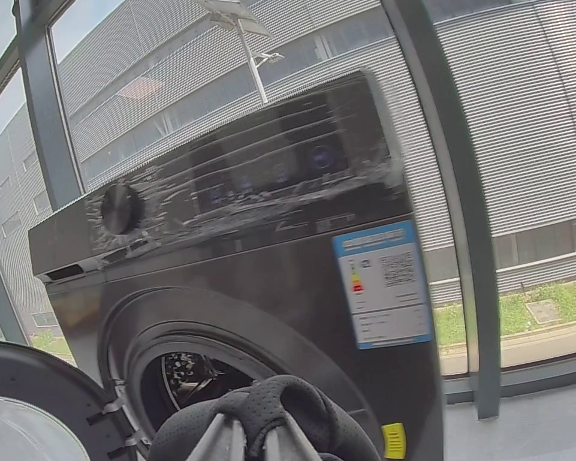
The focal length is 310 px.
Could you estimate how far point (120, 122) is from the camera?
1.131m

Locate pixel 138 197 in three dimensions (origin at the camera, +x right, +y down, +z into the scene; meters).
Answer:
(-0.164, -0.038, 0.320)

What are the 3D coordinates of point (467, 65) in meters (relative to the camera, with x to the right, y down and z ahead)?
(0.458, -0.413, 0.686)

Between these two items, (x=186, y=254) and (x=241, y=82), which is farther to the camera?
(x=241, y=82)

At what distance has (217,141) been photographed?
28.2cm

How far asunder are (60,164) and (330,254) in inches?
56.60

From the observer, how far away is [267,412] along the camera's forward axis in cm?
7.7

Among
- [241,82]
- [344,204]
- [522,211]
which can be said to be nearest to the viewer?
[344,204]

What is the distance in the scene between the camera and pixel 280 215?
26.8cm

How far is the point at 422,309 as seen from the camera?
0.251m

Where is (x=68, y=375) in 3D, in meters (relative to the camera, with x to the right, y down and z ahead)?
(-0.336, 0.227, 0.380)

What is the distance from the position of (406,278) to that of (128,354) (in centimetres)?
39.3

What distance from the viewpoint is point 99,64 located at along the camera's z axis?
1121 mm

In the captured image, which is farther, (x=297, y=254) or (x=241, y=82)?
(x=241, y=82)

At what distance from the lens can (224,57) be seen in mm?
929

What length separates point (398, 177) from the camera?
23.4 centimetres

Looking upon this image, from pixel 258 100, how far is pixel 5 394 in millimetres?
947

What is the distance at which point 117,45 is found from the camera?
1.072 metres

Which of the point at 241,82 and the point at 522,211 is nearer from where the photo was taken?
the point at 522,211

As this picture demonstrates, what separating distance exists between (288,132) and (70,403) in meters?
0.499

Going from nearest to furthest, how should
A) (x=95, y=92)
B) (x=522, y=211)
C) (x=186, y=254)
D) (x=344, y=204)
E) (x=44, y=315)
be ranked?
(x=344, y=204) → (x=186, y=254) → (x=522, y=211) → (x=95, y=92) → (x=44, y=315)

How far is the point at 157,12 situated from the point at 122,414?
130.1cm

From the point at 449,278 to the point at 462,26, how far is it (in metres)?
0.657
